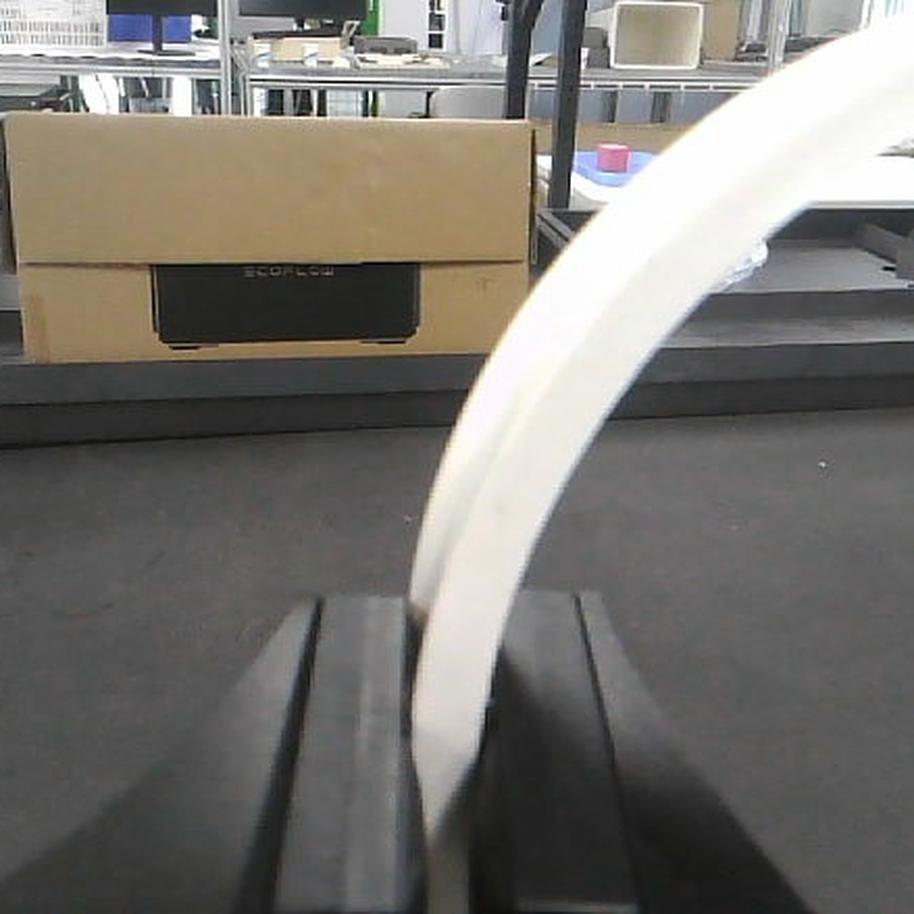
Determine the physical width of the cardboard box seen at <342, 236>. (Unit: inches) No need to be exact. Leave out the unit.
8

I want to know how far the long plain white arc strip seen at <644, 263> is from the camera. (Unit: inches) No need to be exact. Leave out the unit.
3

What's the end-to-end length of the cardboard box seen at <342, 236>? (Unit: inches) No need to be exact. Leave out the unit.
17

